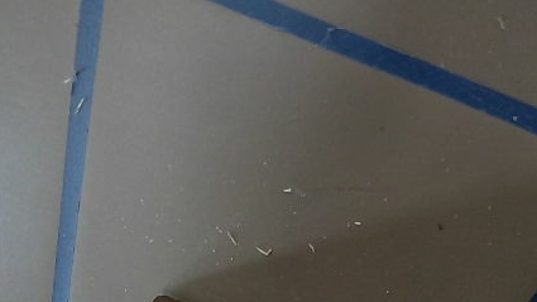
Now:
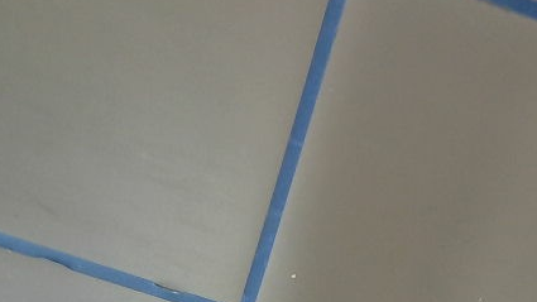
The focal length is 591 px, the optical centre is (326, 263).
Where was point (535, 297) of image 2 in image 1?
out of view
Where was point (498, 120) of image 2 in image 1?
out of view
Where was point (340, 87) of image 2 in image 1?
out of view
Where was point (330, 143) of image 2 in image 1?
out of view
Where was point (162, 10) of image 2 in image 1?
out of view
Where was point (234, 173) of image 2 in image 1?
out of view
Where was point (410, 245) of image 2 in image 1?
out of view
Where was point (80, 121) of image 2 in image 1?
out of view
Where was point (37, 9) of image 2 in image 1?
out of view
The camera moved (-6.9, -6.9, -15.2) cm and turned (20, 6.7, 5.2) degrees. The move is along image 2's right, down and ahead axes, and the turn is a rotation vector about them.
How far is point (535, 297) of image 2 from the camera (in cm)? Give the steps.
Same point in image 1: out of view, so can't triangulate
Depth by eye ≈ 39.0 cm
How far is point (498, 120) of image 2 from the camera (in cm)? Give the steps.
Same point in image 1: out of view, so can't triangulate
Depth by eye ≈ 36.3 cm
